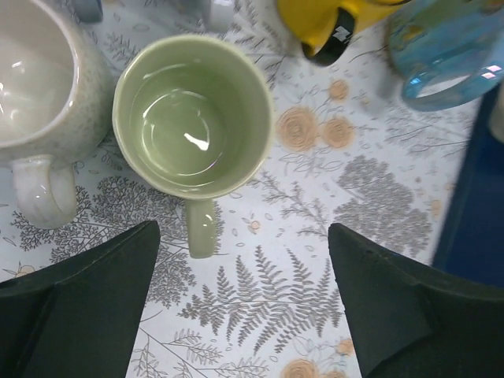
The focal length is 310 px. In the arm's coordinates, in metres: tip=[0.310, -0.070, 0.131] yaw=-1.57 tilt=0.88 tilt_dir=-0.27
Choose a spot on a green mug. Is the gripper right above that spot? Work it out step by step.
Green mug: pixel (193, 118)
Where the gripper would land: (202, 208)
Gap right in the image ≈ -0.008 m
Gap up in the image ≈ 0.073 m
Image right, in the arm's axes = (cos(yaw), sin(yaw)) = (cos(-1.57), sin(-1.57)) = (0.001, -1.000)
Image up, in the arm's axes = (-sin(yaw), cos(yaw)) = (1.000, 0.001)
Move = gap right × image right + gap up × image up = -0.008 × (0.001, -1.000) + 0.073 × (1.000, 0.001) = (0.073, 0.008) m
Target = tip + move = (0.310, -0.070) + (0.073, 0.008) = (0.383, -0.062) m
Distance to move = √(0.073² + 0.008²) = 0.073 m
Lined up (within 0.02 m)? 0.073 ≥ 0.02, so no
